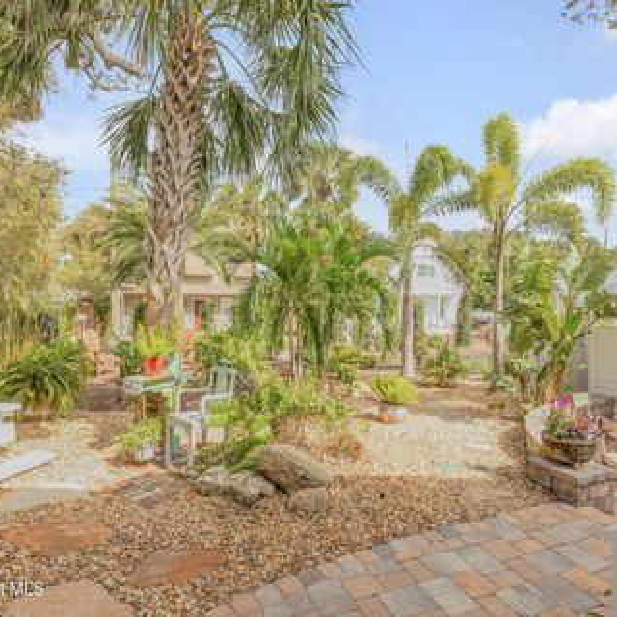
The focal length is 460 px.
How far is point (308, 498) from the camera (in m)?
4.285
